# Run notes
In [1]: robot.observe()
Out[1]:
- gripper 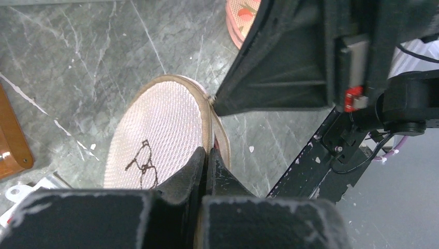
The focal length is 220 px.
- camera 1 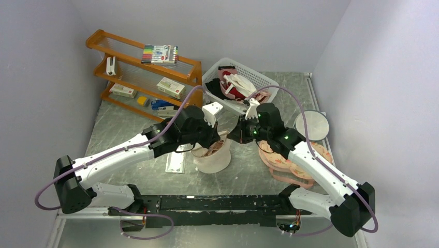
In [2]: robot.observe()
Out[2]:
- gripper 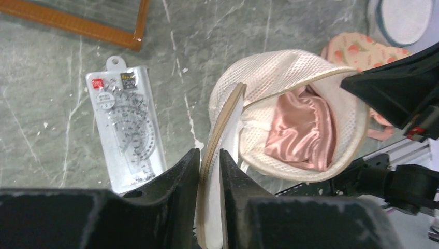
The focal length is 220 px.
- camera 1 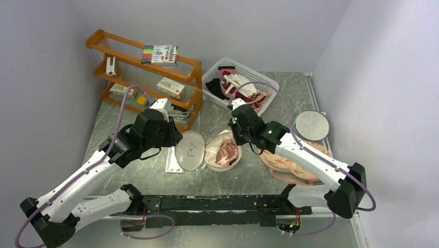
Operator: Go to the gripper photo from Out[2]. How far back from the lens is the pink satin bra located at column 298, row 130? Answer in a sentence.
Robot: Its depth is about 12.8 inches.
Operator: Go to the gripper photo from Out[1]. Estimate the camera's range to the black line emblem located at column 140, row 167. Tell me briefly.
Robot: About 7.6 inches from the camera.
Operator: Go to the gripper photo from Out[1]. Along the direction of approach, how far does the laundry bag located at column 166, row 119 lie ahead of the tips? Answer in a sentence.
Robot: It's 1.6 inches.
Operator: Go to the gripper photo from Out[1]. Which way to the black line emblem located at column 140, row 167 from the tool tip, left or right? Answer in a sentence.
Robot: For the black line emblem located at column 140, row 167, it's left.
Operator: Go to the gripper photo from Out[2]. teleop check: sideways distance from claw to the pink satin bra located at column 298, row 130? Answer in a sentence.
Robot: It's 4.7 inches to the right.
